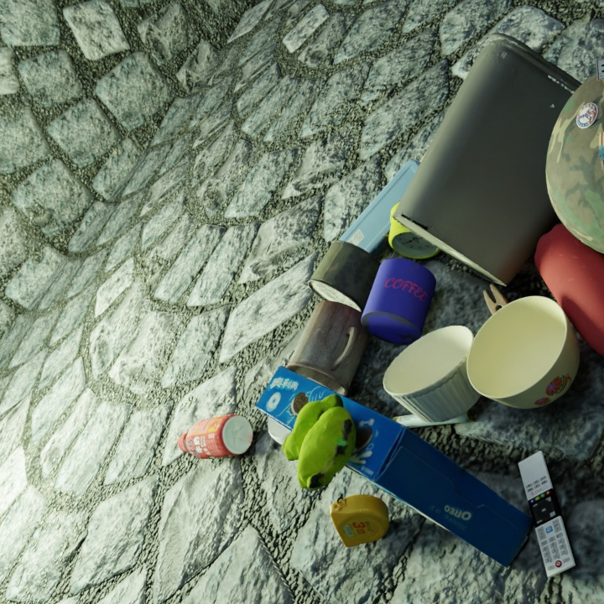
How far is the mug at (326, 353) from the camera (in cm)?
103.1
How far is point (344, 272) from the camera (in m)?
1.087
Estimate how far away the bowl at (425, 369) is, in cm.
86.3
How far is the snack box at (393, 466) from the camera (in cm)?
75.9
